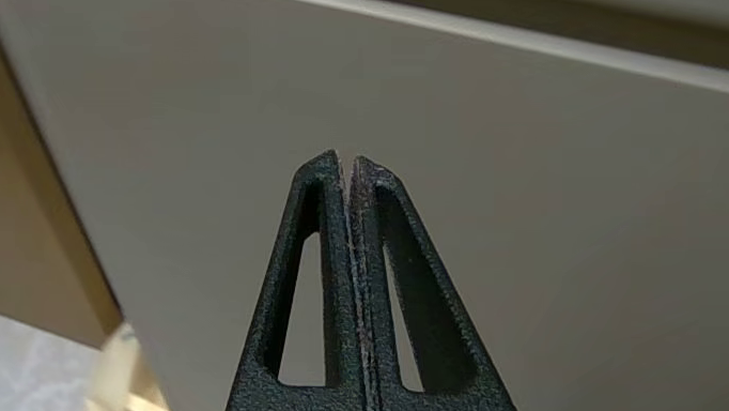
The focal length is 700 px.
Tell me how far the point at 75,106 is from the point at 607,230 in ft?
1.059

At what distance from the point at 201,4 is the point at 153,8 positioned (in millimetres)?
33

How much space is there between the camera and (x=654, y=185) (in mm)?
343

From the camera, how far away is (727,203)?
1.108ft

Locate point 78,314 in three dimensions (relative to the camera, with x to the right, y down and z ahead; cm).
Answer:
(-39.8, 15.1, 93.3)

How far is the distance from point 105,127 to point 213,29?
0.443 feet

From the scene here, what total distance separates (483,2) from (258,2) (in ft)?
0.350

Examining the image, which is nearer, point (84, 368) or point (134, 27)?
point (134, 27)

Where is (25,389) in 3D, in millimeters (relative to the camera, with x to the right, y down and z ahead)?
(-496, 268, 970)

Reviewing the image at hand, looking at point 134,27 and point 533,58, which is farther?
point 134,27

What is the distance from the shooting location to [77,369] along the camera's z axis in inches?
38.84

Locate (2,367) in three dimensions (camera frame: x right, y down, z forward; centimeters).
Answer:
(-54.2, 24.3, 99.0)

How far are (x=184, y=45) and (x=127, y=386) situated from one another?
1.993 feet

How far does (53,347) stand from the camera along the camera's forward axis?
101.0 cm

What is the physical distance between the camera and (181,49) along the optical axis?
1.146 feet

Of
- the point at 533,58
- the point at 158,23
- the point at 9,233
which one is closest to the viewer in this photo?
the point at 533,58

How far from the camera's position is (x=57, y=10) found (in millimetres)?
377

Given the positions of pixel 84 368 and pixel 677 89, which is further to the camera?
pixel 84 368

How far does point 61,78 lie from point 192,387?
0.351 m

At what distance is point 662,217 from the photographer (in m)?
0.356

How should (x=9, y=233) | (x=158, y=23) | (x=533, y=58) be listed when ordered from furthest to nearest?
1. (x=9, y=233)
2. (x=158, y=23)
3. (x=533, y=58)

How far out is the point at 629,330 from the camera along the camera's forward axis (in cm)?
41.7

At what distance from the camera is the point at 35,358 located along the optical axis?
999 mm
